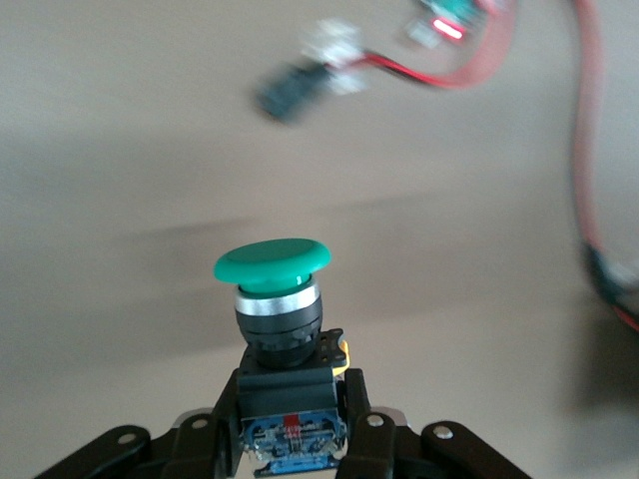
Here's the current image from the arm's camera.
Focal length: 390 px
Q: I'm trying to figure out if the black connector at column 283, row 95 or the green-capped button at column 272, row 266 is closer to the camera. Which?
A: the green-capped button
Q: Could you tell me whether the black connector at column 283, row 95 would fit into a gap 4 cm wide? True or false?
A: true
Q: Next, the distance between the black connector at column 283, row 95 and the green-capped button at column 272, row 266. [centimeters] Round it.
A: 10 cm
